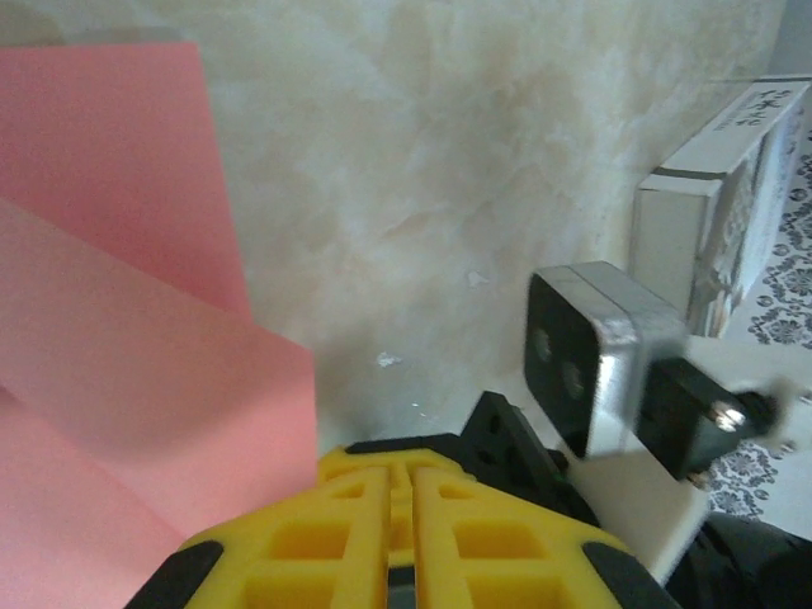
Question: how far ahead along the gripper direction is the pink sheet at pixel (108, 482)
[cm]
Answer: Roughly 1.5 cm.

Question: Compute the lateral displacement of the pink sheet at pixel (108, 482) from the center of the fingertips. [cm]
Answer: Probably 6.8 cm to the left.

